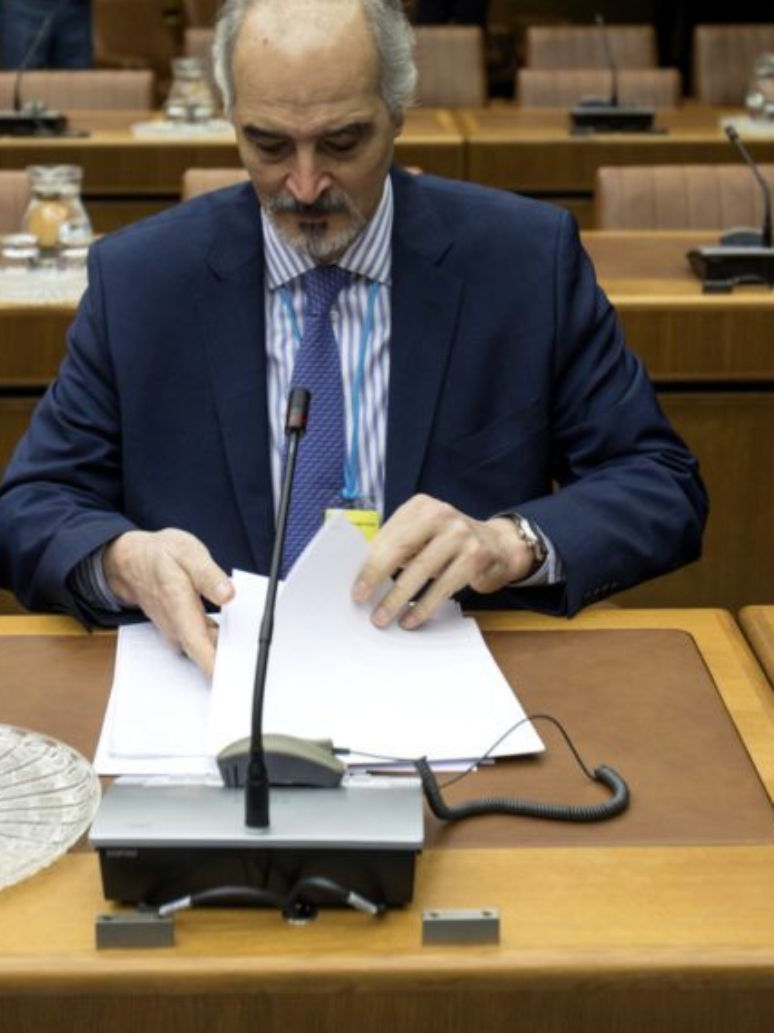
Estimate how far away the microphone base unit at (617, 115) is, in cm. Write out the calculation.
Edges: (569, 115), (655, 115)
Real size across the view ≈ 26.1 cm
Size in pixels = 655 - 569 = 86 px
Focal length ≈ 1690 px
Distance from the camera = focal length × real size / size in pixels = 1690 × 26.1 / 86 = 512.9 cm
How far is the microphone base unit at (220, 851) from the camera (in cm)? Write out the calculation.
Edges: (90, 842), (425, 842)
Real size across the view ≈ 23.0 cm
Size in pixels = 425 - 90 = 335 px
Distance from the camera = focal length × real size / size in pixels = 1690 × 23.0 / 335 = 116.0 cm
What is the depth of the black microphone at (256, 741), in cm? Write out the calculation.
Edges: (298, 387), (253, 831)
Real size across the view ≈ 31.5 cm
Size in pixels = √((298 - 253)² + (831 - 387)²) = 446 px
Distance from the camera = focal length × real size / size in pixels = 1690 × 31.5 / 446 = 119.4 cm
